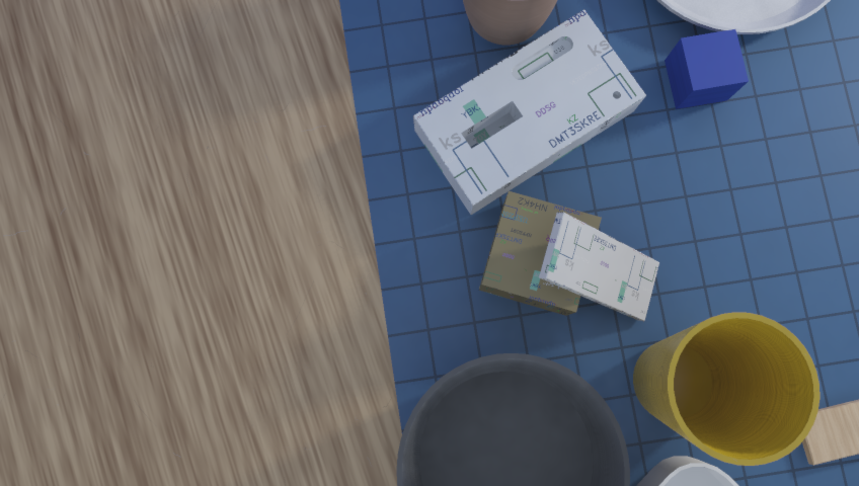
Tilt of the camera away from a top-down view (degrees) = 9
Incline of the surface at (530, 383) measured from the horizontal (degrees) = 0
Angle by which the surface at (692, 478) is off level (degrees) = 0
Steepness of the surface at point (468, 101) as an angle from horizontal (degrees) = 0
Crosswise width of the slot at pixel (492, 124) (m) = 0.012
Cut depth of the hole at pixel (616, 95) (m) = 0.006
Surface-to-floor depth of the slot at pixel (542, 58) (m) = 0.006
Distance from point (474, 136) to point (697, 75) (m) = 0.147
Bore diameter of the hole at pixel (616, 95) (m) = 0.005
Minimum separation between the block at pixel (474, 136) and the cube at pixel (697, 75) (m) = 0.028
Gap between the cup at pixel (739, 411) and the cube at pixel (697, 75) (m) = 0.152
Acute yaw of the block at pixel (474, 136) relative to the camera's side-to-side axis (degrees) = 33
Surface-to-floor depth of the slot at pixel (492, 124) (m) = 0.023
